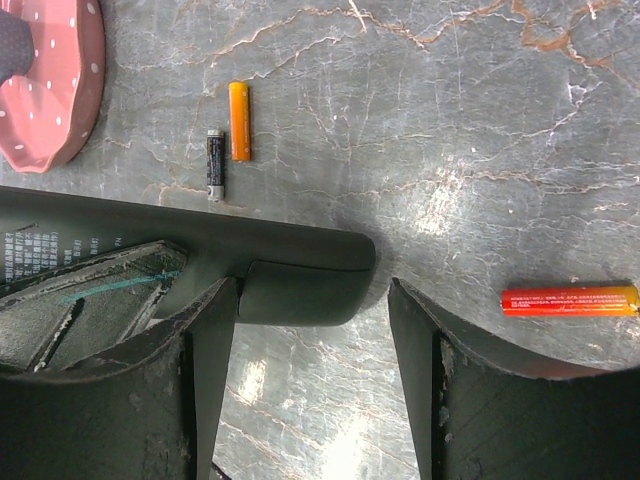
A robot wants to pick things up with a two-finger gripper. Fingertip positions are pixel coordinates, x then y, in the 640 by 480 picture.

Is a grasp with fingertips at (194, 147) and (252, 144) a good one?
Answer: No

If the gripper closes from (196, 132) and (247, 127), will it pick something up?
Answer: No

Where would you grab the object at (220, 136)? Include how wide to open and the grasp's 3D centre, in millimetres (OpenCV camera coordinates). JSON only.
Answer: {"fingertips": [[217, 231], [223, 98]], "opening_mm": 80, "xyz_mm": [-60, -45, 237]}

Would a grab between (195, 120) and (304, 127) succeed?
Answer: No

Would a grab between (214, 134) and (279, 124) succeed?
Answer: No

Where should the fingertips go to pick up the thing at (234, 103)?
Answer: [[244, 46], [244, 197]]

